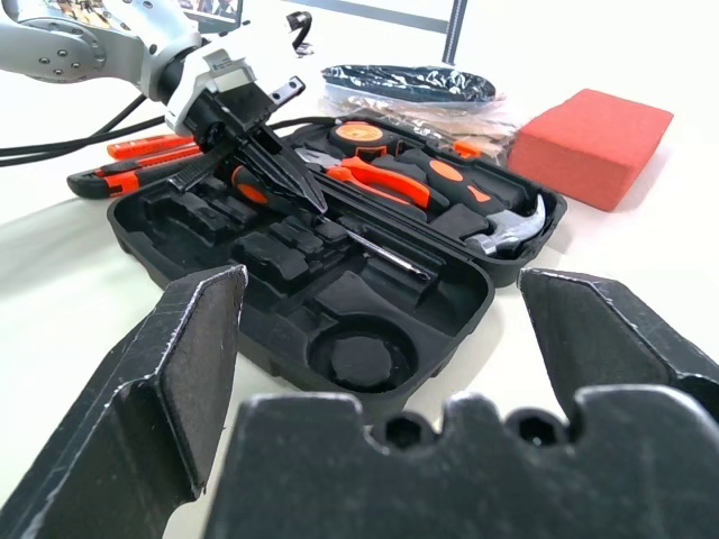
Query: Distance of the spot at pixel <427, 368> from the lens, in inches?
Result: 8.6 inches
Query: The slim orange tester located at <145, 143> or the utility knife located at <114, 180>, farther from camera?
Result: the slim orange tester
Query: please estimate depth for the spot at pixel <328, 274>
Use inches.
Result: 11.6 inches
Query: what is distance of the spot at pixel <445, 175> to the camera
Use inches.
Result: 15.1 inches
